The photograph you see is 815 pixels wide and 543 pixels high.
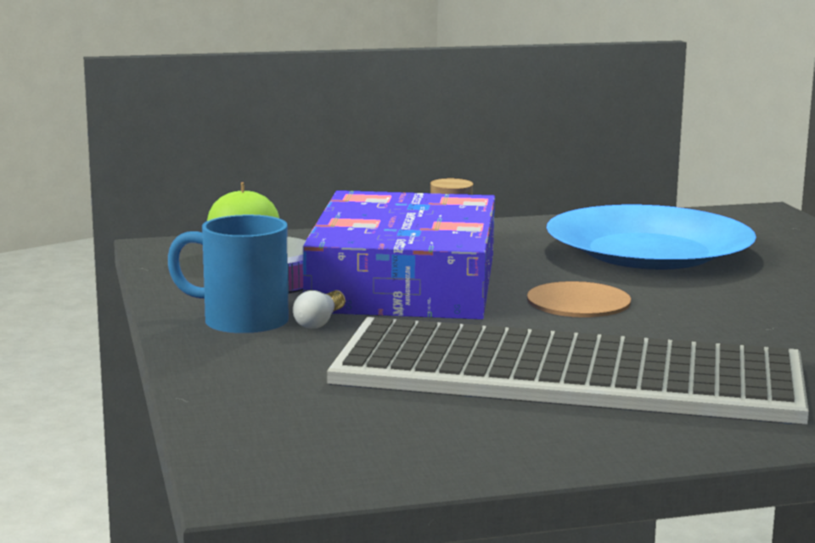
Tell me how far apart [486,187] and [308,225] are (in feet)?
0.799

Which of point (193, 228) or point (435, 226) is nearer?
point (435, 226)

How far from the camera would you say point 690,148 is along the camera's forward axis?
470.7 centimetres

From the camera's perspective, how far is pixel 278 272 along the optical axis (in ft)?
4.079

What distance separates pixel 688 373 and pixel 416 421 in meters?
0.215

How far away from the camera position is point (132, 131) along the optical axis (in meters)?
1.805

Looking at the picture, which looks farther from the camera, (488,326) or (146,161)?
(146,161)

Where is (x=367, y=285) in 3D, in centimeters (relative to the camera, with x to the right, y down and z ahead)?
(-3.5, 1.2, 128.3)

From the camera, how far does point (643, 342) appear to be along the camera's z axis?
3.884ft

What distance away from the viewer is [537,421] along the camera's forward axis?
41.83 inches

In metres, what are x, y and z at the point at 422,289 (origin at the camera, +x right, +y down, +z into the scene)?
(0.013, 0.016, 1.280)

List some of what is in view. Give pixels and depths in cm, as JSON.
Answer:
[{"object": "mug", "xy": [239, 272], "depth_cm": 122.7}, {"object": "box", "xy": [403, 254], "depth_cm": 127.2}]

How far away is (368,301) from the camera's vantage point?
1.288 m

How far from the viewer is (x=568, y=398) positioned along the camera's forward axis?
1.089 meters

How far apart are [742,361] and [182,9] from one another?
405.9cm

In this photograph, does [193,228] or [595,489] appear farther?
[193,228]

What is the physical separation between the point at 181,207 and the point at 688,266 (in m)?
0.699

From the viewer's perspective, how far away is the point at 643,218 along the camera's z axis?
1570mm
